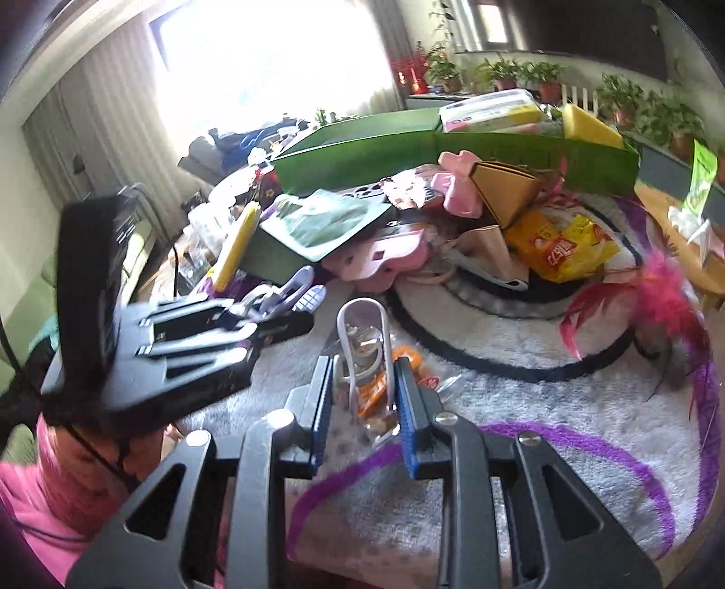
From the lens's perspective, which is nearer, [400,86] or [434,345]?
[434,345]

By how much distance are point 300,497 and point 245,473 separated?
101mm

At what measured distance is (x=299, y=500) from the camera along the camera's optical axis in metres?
0.124

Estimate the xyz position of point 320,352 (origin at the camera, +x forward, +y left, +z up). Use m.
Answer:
(0.196, 0.032, -0.041)

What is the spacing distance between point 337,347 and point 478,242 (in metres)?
0.126

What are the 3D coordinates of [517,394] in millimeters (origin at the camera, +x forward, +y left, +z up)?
(133, -87, -56)

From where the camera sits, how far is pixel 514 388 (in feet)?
0.447

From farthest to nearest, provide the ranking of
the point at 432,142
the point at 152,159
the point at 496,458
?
the point at 152,159 → the point at 432,142 → the point at 496,458

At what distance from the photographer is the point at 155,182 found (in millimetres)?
1872

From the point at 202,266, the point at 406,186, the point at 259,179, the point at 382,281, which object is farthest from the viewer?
the point at 259,179

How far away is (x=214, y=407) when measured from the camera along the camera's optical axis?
0.181 metres

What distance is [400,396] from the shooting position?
97 millimetres

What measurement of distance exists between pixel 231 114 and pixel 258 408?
281.7 cm

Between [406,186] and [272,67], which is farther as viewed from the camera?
[272,67]

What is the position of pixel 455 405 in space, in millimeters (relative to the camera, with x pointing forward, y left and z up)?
(142, -51, -62)

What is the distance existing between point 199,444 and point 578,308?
7.86 inches

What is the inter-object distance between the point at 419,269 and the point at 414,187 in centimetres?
7.9

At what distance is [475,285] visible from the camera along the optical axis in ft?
0.641

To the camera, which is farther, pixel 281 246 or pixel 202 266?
pixel 202 266

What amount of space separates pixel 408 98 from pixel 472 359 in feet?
9.069

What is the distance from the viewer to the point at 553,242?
0.174 meters

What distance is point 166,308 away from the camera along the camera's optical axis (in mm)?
157

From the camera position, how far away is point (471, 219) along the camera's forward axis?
209 mm
